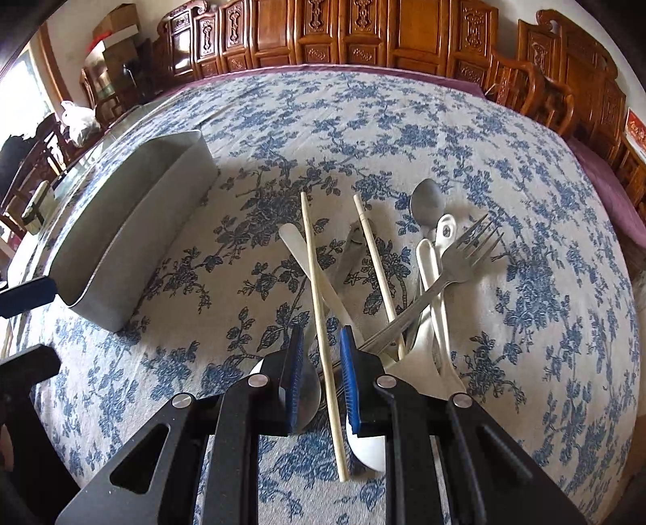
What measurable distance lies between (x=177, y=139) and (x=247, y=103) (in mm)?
203

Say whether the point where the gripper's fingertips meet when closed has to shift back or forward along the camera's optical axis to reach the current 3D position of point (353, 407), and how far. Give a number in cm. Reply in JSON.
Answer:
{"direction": "back", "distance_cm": 5.8}

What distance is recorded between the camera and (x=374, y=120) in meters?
0.276

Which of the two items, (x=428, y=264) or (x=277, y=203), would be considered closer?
(x=428, y=264)

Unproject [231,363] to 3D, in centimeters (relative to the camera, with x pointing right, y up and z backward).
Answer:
(-5.7, -5.7, -14.1)

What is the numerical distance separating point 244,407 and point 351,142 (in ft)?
0.875

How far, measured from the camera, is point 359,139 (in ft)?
0.821

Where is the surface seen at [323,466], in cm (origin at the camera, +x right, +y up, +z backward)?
(0.1, -10.7, -10.7)

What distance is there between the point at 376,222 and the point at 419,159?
107mm

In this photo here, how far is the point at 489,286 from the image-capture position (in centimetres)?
15.0

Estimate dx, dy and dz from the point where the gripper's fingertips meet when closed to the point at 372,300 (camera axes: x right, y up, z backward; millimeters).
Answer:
(31, 19, -26)

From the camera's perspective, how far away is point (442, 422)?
6.2 cm

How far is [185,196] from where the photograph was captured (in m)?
0.199

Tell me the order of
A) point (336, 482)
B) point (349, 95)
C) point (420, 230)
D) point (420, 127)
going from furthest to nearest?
point (349, 95), point (420, 127), point (420, 230), point (336, 482)

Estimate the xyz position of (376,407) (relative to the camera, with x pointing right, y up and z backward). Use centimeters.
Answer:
(1.7, -4.3, -6.9)

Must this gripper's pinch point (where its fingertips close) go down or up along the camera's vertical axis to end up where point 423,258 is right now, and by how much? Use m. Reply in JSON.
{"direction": "up", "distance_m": 0.046}

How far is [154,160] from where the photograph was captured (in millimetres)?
239

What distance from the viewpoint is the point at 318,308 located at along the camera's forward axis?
14.5 cm

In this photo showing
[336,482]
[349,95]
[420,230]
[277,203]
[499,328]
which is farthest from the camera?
[349,95]

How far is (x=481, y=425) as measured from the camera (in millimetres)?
52

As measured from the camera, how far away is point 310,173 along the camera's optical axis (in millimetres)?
223

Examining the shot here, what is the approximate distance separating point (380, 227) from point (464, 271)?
7.1cm

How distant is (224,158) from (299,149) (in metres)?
0.092

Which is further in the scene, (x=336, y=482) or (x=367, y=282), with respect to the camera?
(x=367, y=282)

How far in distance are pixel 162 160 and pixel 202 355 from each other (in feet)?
0.829

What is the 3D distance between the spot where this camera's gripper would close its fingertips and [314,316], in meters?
0.026

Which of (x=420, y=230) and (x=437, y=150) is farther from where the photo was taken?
(x=437, y=150)
